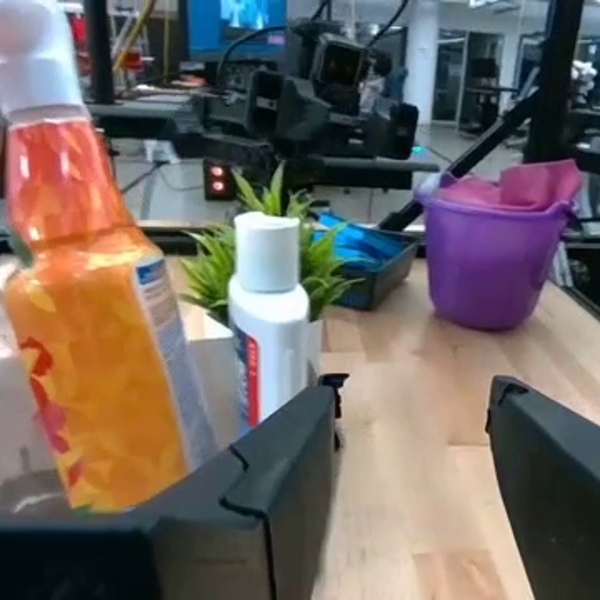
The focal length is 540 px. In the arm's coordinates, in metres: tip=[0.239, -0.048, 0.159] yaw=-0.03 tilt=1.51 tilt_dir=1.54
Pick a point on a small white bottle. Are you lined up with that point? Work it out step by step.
Small white bottle: pixel (269, 324)
Going straight down, the gripper lands: below the image
Gap right in the image ~ -0.048 m
Gap up in the image ~ 0.100 m
Image right, in the arm's axes = (cos(yaw), sin(yaw)) = (cos(-0.03), sin(-0.03)) = (1.000, -0.030)
Image up, in the arm's axes = (-sin(yaw), cos(yaw)) = (0.030, 1.000)
Move = gap right * image right + gap up * image up = -0.048 * (1.000, -0.030) + 0.100 * (0.030, 1.000) = (-0.045, 0.101) m
Goal = tip + move = (0.239, -0.048) + (-0.045, 0.101) = (0.194, 0.053) m
Length of the move = sqrt((-0.045)**2 + 0.101**2) = 0.111 m
Lined up (within 0.02 m)? 0.111 >= 0.02, so no
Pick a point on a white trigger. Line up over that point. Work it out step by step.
White trigger: pixel (27, 54)
Going straight down, the gripper lands: below the image
Gap right in the image ~ -0.159 m
Gap up in the image ~ 0.154 m
Image right, in the arm's axes = (cos(yaw), sin(yaw)) = (cos(-0.03), sin(-0.03)) = (1.000, -0.030)
Image up, in the arm's axes = (-sin(yaw), cos(yaw)) = (0.030, 1.000)
Move = gap right * image right + gap up * image up = -0.159 * (1.000, -0.030) + 0.154 * (0.030, 1.000) = (-0.154, 0.159) m
Goal = tip + move = (0.239, -0.048) + (-0.154, 0.159) = (0.085, 0.111) m
Length of the move = sqrt((-0.154)**2 + 0.159**2) = 0.221 m
Lined up already (within 0.02 m)? 0.221 >= 0.02, so no
